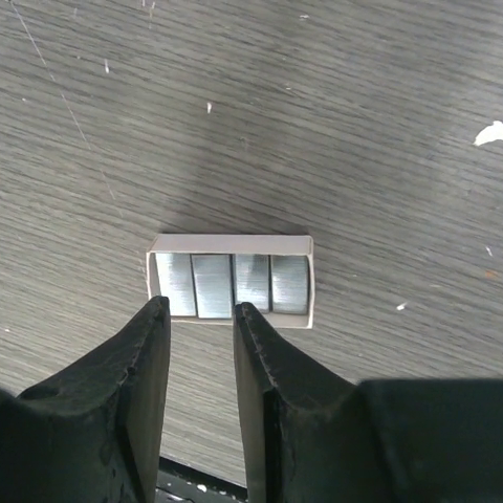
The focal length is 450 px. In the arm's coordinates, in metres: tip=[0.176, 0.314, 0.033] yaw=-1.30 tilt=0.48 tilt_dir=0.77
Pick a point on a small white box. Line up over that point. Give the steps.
Small white box: pixel (170, 243)
Where the gripper would land: (208, 294)
Error right in the picture ≈ -0.015 m
Error up in the picture ≈ 0.017 m
Picture right, in the arm's axes = (cos(yaw), sin(yaw)) = (cos(-1.30), sin(-1.30)) = (0.267, -0.964)
Picture up, in the arm's axes = (-sin(yaw), cos(yaw)) = (0.964, 0.267)
Move = error right * picture right + error up * picture up = -0.015 * (0.267, -0.964) + 0.017 * (0.964, 0.267) = (0.012, 0.019) m
Goal = tip + move = (0.176, 0.314) + (0.012, 0.019) = (0.188, 0.333) m
Distance to move = sqrt(0.012^2 + 0.019^2) = 0.022 m
Lined up to begin with (within 0.02 m)? 0.022 >= 0.02, so no
